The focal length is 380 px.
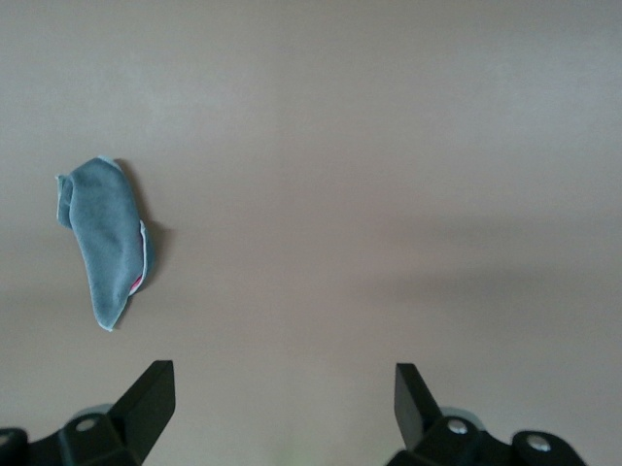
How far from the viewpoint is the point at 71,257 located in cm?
55.9

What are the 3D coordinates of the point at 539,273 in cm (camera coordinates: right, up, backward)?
(33.3, -5.7, -54.9)

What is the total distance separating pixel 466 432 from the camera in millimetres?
101

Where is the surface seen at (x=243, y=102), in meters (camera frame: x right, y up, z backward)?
(-0.094, 0.178, -0.506)

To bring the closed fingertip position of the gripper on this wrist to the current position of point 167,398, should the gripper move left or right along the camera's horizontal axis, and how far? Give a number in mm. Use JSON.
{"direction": "left", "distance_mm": 45}

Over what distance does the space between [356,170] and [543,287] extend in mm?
330

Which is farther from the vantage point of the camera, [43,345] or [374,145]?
[43,345]

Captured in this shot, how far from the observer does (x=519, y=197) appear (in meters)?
0.527

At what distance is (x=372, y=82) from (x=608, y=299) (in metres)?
0.474

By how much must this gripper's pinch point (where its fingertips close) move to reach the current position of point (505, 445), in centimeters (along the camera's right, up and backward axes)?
(6.4, 0.1, 6.0)

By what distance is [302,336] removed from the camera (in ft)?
1.890

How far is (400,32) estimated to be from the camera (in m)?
0.484

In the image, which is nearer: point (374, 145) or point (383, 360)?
point (374, 145)

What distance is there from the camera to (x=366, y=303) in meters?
0.563

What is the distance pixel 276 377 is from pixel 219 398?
102 millimetres

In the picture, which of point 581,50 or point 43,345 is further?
point 43,345

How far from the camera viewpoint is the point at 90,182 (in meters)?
0.502

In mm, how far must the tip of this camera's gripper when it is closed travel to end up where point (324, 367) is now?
449

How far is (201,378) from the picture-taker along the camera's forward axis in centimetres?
59.5

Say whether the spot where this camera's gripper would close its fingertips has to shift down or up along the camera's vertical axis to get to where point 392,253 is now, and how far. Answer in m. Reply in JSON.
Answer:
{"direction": "up", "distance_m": 0.032}

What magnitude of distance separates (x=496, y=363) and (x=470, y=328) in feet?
0.243

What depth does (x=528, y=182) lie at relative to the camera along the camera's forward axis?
0.522 m

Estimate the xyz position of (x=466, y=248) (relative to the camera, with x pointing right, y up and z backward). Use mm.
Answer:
(222, -20, -543)

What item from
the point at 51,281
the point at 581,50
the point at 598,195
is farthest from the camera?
the point at 51,281

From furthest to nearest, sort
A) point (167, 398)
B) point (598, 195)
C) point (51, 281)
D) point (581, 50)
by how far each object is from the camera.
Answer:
point (51, 281)
point (598, 195)
point (581, 50)
point (167, 398)

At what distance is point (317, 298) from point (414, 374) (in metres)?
0.431

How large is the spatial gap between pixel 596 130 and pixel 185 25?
1.862ft
